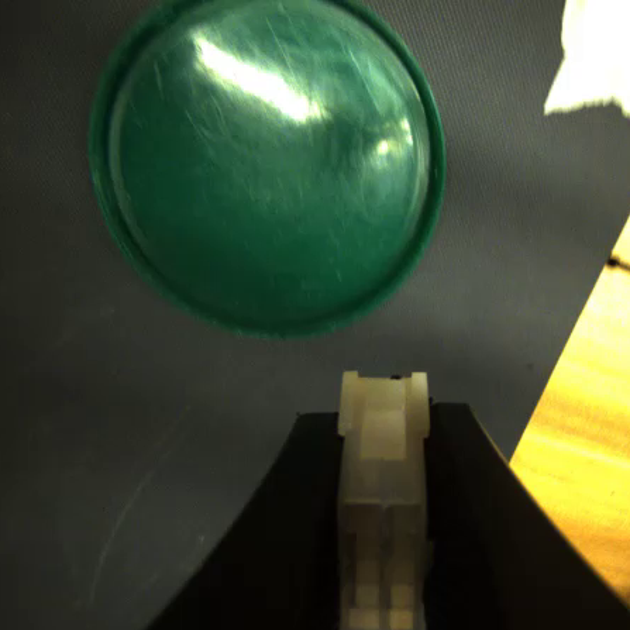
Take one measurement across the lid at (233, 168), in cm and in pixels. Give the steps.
Real size ~ 8.0 cm
Edges: (90, 168), (444, 168)
Size in the image = 444 - 90 = 354 px
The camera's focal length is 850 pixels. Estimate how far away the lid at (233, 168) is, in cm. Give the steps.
Depth = focal length * real size / size in the image = 850 * 8.0 / 354 = 19.2 cm
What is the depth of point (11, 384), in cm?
21.4
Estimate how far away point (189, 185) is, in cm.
19.4
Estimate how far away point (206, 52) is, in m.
0.183
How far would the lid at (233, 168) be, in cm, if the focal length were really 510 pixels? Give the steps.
Depth = focal length * real size / size in the image = 510 * 8.0 / 354 = 11.5 cm
